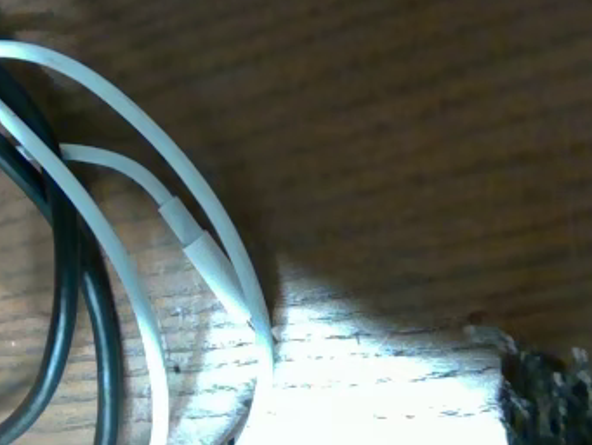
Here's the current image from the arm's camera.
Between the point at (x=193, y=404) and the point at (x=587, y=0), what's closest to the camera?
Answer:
point at (x=587, y=0)
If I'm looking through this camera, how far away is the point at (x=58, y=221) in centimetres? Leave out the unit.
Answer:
10.1
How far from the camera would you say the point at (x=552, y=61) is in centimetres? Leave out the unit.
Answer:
9.0
